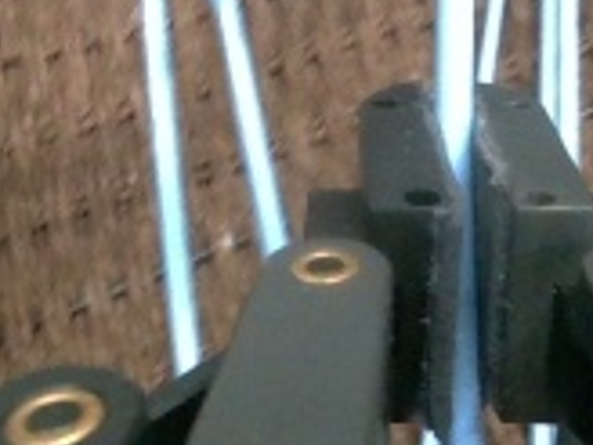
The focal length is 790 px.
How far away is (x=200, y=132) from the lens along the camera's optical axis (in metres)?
0.224

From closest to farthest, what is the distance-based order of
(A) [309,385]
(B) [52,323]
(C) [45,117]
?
1. (A) [309,385]
2. (B) [52,323]
3. (C) [45,117]

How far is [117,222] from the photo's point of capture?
216 millimetres

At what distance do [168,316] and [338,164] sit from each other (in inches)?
2.39

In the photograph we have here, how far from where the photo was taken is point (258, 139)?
22.1 cm

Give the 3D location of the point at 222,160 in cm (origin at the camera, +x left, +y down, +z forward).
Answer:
(2.0, -1.7, 22.1)

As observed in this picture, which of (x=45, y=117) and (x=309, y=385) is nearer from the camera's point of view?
(x=309, y=385)

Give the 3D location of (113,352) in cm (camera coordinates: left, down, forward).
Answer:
(4.5, 3.3, 20.4)

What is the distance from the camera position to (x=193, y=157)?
222 millimetres

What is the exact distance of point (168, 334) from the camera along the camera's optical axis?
20.5cm

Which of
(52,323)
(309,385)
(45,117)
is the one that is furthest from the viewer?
(45,117)

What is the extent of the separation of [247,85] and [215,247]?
49mm

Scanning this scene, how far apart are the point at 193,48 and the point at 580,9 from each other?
11.7cm

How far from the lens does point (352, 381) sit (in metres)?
0.065

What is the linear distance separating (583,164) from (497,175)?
5.38 inches

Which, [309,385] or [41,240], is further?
[41,240]

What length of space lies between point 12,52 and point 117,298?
8.2 centimetres

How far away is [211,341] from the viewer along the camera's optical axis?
7.94 inches

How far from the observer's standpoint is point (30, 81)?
0.233 meters

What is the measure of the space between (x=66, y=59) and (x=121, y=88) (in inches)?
0.74

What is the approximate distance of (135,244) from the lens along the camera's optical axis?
21.4 centimetres

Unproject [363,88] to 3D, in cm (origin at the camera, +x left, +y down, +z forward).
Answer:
(-2.0, -3.9, 22.7)
